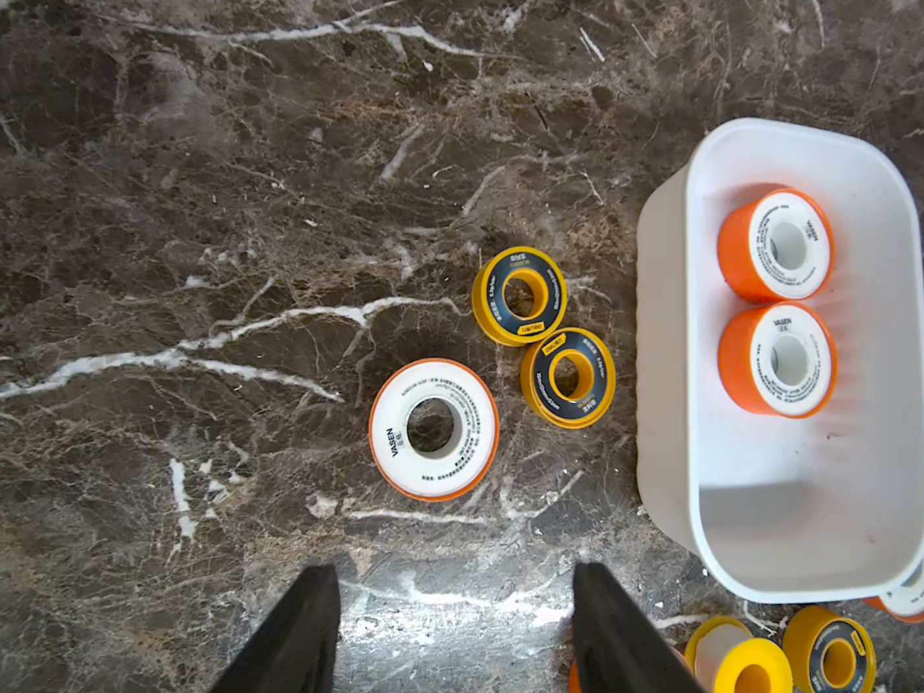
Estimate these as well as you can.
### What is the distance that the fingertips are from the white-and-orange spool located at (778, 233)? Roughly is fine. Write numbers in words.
Thirty-two centimetres.

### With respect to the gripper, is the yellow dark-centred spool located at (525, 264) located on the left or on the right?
Right.

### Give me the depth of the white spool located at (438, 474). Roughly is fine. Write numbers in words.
Twenty-four centimetres.

